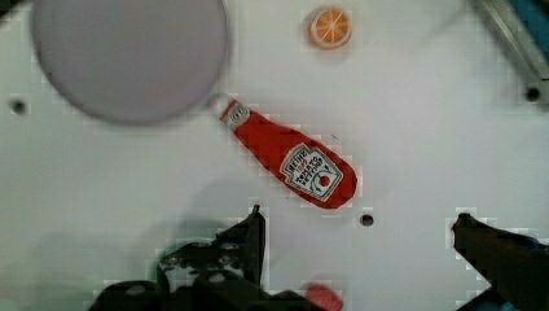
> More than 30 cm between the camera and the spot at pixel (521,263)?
no
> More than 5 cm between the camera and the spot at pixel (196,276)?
yes
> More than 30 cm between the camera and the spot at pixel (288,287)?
yes
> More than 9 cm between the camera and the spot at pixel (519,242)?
yes
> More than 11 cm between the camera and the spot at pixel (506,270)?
yes
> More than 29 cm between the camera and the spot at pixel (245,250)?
no
